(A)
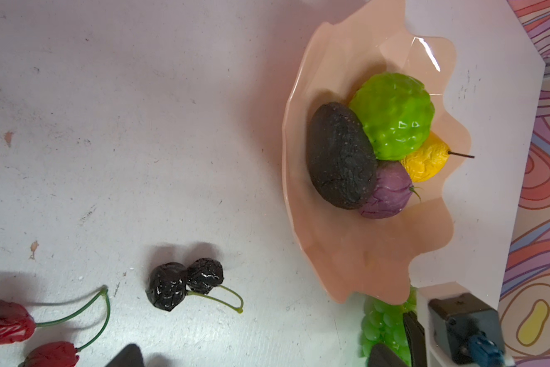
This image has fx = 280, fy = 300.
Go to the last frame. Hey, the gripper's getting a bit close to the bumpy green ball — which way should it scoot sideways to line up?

right

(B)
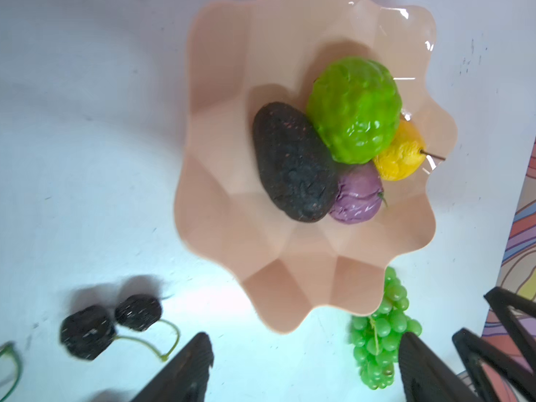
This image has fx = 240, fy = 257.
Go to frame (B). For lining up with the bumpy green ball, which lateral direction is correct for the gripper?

right

